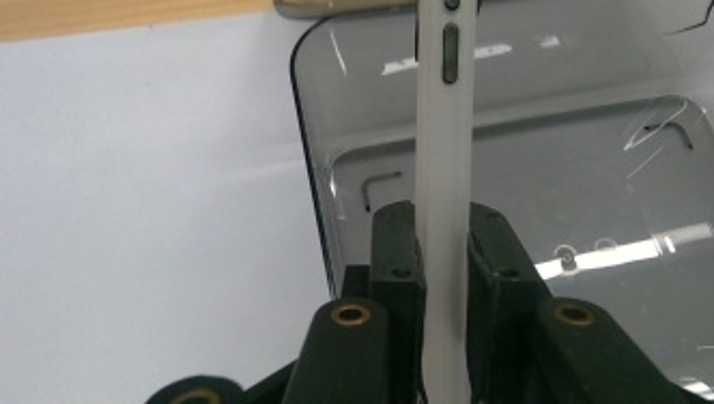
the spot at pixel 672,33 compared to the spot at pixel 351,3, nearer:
the spot at pixel 351,3
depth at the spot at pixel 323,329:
0.069 meters
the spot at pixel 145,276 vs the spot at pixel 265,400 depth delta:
0.165 meters
